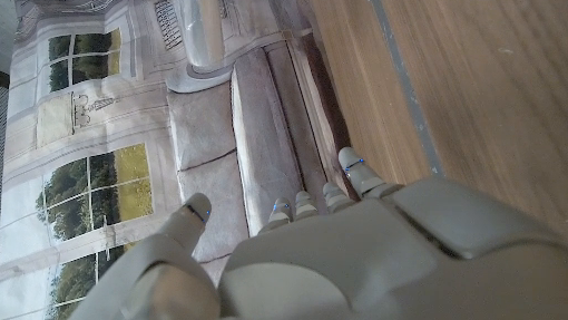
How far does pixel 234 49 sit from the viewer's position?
0.57 metres

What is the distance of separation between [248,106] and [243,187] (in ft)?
0.54

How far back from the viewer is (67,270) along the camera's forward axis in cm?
48.0

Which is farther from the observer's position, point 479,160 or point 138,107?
point 138,107

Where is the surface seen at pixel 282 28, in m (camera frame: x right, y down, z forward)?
(-0.007, -0.281, 0.573)

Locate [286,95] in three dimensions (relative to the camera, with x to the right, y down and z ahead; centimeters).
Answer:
(0.3, -12.6, 52.7)

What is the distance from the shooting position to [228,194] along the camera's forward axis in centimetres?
50.5

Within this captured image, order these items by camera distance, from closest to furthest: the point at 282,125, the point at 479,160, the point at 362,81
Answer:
the point at 479,160
the point at 362,81
the point at 282,125

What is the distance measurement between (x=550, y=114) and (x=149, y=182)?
581 mm

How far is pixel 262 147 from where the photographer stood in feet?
1.65

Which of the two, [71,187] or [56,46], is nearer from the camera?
[71,187]

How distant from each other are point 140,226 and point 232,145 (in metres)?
0.25

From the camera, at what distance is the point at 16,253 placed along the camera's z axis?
0.51 meters

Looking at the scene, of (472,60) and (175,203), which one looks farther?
(175,203)

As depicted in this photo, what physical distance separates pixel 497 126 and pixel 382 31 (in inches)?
6.12

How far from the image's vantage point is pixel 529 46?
0.13 metres

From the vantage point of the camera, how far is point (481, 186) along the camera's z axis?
0.19 metres

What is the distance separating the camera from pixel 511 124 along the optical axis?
0.502ft

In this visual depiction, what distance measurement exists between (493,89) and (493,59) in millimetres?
16

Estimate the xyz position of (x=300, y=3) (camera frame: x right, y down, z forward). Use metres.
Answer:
(0.036, -0.348, 0.603)

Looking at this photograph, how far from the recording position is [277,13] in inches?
23.12

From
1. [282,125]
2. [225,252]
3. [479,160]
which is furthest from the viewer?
[282,125]

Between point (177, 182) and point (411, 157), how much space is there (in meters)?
0.45
